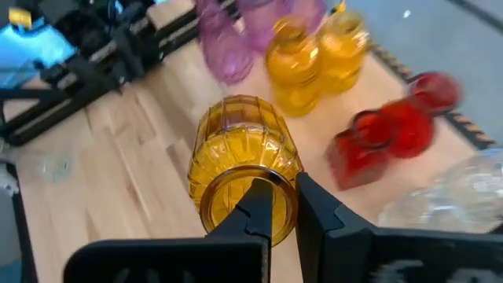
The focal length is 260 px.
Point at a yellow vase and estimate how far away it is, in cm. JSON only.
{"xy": [292, 56], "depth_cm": 27.1}
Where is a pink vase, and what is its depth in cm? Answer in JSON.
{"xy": [228, 53], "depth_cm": 40.1}
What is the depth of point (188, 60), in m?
0.61
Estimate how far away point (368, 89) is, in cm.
34.2
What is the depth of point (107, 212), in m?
0.50
